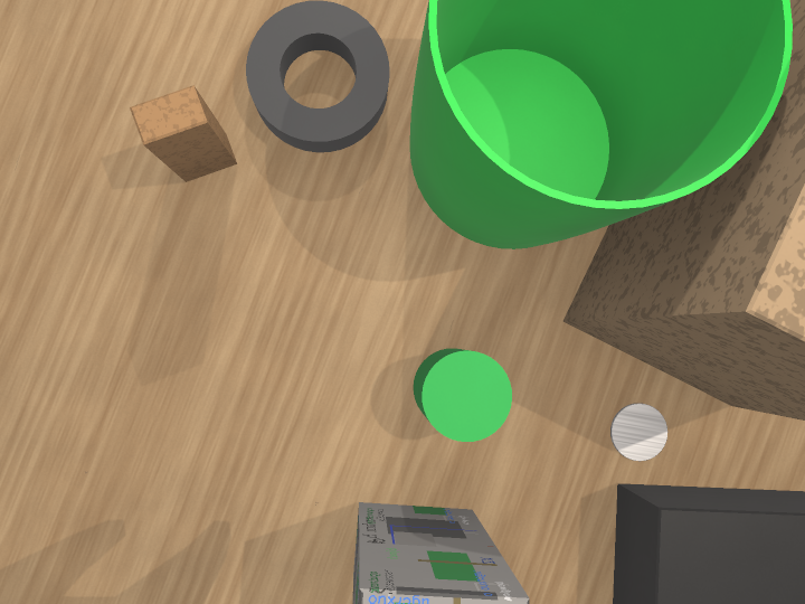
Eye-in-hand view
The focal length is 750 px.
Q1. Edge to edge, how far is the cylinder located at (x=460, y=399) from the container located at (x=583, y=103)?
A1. 4.5 cm.

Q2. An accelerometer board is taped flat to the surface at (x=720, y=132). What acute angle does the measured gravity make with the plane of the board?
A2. 0 degrees.

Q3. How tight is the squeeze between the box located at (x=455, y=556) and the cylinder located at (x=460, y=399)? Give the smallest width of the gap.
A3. 3.5 cm.

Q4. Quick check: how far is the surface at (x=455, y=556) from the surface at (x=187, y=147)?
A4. 17.7 cm.

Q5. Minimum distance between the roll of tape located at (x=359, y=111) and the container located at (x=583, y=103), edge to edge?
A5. 1.3 cm.

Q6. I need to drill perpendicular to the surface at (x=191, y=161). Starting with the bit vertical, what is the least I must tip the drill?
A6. 90 degrees.

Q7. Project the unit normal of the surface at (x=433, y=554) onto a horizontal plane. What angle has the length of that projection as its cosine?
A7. 0 degrees.

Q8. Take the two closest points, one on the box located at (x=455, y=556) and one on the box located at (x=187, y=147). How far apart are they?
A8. 15.7 cm.

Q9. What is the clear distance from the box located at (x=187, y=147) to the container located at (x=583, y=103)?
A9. 7.3 cm.

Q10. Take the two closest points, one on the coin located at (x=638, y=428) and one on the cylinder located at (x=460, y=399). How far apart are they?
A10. 5.6 cm.

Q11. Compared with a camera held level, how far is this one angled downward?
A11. 86 degrees.

